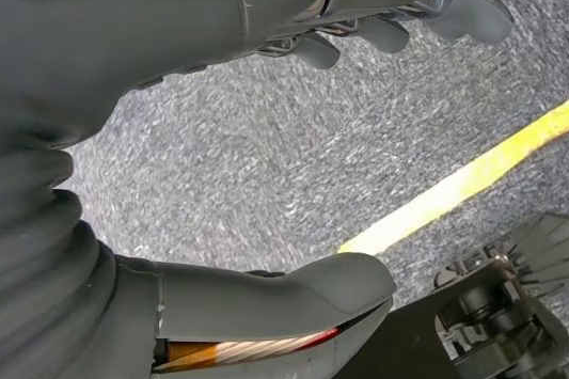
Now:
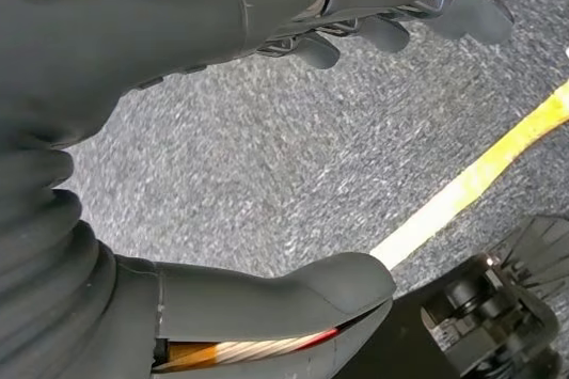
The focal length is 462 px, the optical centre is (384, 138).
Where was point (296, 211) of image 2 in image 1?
[301, 175]
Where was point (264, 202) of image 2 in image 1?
[269, 161]
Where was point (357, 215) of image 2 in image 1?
[362, 187]
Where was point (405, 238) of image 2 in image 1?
[408, 217]
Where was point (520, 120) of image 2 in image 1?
[543, 113]
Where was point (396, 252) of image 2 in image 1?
[398, 230]
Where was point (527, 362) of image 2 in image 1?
out of view
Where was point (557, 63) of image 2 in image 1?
out of view
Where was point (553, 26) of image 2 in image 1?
out of view
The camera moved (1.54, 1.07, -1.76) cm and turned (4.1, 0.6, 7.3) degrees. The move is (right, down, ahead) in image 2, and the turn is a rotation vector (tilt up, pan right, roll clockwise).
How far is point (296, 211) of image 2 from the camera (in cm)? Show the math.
Match in image 1: (301, 175)
Lens distortion: small
With the camera's turn undone = (301, 175) rotated by (-4.1, -0.6, -7.3) degrees = (303, 219)
Shift in y = 219 - 211 = 8 px, too small to triangulate
Depth ≈ 84.1 cm
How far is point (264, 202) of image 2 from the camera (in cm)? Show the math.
Match in image 1: (269, 161)
Lens distortion: small
With the camera's turn undone = (269, 161) rotated by (-4.1, -0.6, -7.3) degrees = (269, 209)
Shift in y = 209 - 202 = 7 px, too small to triangulate
Depth ≈ 88.7 cm
